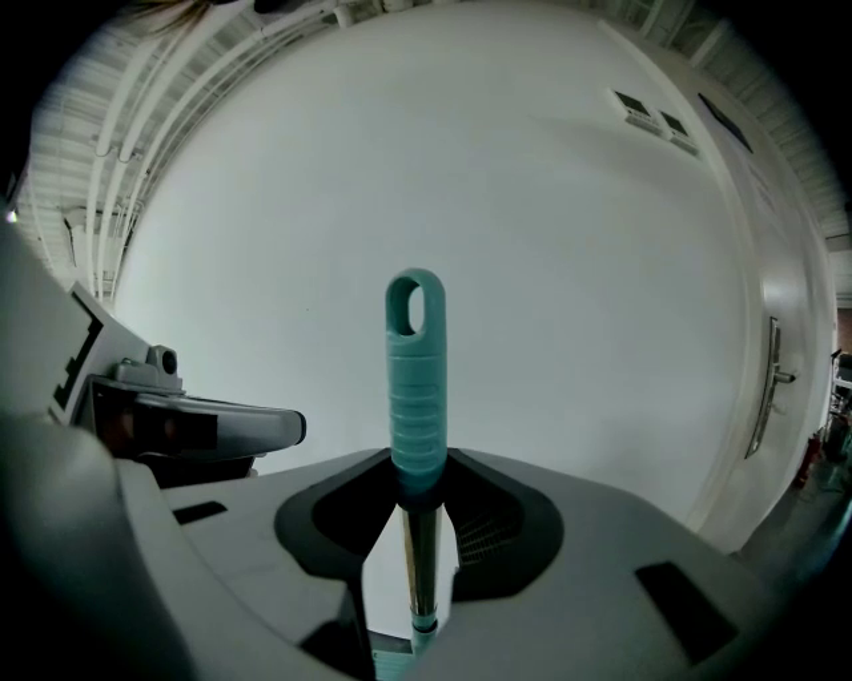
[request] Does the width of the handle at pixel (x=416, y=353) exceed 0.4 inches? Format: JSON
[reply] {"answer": true}
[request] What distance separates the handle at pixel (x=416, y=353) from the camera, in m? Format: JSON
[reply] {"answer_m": 0.073}
